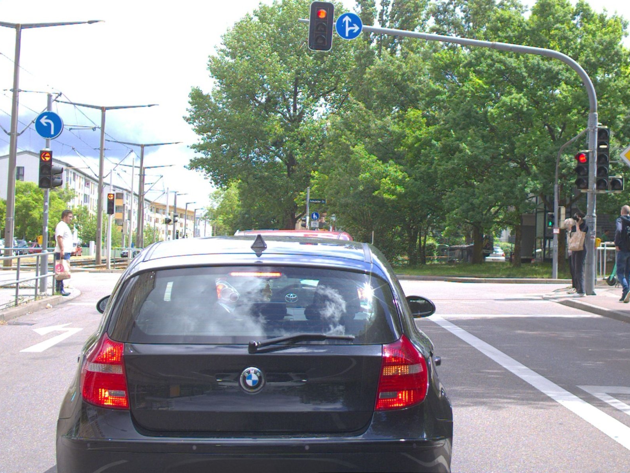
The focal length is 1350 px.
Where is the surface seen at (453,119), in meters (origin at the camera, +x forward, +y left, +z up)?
(65.32, -6.73, 5.65)

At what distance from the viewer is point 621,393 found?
12496 mm

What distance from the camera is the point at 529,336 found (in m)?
19.0

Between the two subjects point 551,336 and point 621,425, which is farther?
point 551,336

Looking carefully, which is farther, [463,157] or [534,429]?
[463,157]

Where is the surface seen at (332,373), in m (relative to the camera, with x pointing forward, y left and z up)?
(5.30, -0.07, -0.53)

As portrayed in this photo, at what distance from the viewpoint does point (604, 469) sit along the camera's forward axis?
27.9 ft

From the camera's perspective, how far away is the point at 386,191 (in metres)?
66.7

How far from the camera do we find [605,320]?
22.4 m

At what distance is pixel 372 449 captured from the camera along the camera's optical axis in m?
5.37

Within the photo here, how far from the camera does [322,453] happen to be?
5314mm

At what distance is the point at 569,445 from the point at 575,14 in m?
51.2

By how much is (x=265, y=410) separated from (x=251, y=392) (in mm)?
88

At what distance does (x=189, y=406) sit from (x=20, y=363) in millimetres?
9476

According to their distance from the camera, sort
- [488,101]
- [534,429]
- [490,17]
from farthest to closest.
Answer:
[490,17] → [488,101] → [534,429]

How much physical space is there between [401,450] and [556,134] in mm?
52364

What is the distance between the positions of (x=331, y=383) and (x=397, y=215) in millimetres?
63237

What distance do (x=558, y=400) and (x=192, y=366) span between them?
710cm

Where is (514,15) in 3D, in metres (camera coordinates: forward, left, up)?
(58.60, -8.68, 9.54)

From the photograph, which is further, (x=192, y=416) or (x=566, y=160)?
(x=566, y=160)

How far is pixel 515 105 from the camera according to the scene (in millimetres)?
55924

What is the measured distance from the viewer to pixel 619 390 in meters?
12.7

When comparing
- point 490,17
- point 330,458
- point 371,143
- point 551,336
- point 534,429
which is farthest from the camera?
point 490,17
